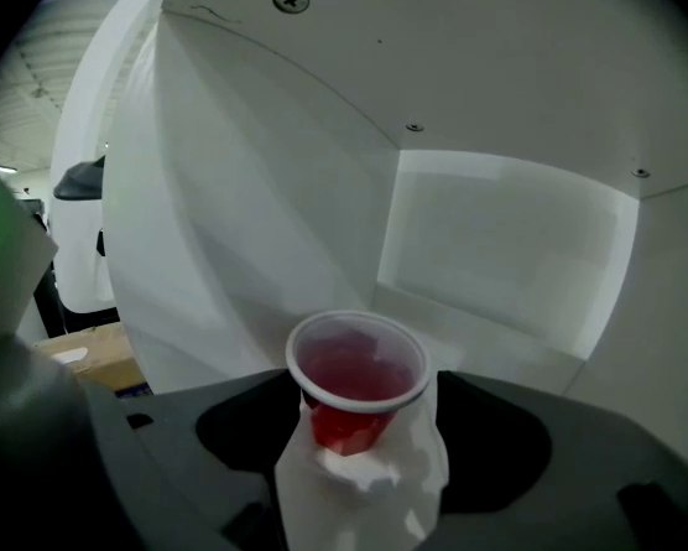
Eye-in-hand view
Can you tell how far point <290, 196> is from the camera in cm?
The camera is 10.0 centimetres from point <290, 196>.

I'm trying to tell which is farther from the camera, the shelf at <505, 255> or point <416, 440>.
That would be the shelf at <505, 255>.

Roughly how far is point <530, 331> from the shelf at <505, 255> in the actual scene in cm?
Roughly 8.2 centimetres in a straight line.

